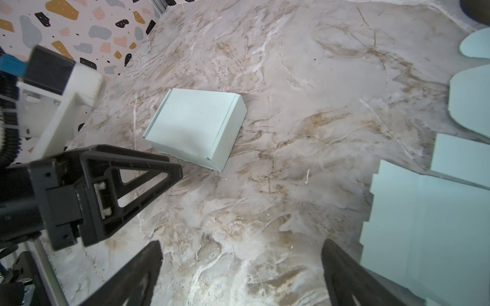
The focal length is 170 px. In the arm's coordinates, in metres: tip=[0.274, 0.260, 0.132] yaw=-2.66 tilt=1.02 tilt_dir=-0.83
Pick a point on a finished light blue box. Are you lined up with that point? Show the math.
Finished light blue box: at (193, 130)
Spot straight below the gripper: (280, 250)
Gap right in the image ≈ -0.103 m
Gap up in the image ≈ 0.148 m
Image right, in the arm's axes = (cos(yaw), sin(yaw)) = (cos(-2.66), sin(-2.66)) = (-0.886, -0.463)
Image up, in the arm's axes = (-sin(yaw), cos(yaw)) = (0.463, -0.886)
Move = gap right × image right + gap up × image up = -0.103 × (-0.886, -0.463) + 0.148 × (0.463, -0.886) = (0.160, -0.083) m
New position = tip + move = (0.274, 0.260) + (0.160, -0.083) = (0.434, 0.177) m
Distance to move = √(0.160² + (-0.083)²) = 0.180 m
Lined up (within 0.02 m)? 0.180 ≥ 0.02, so no
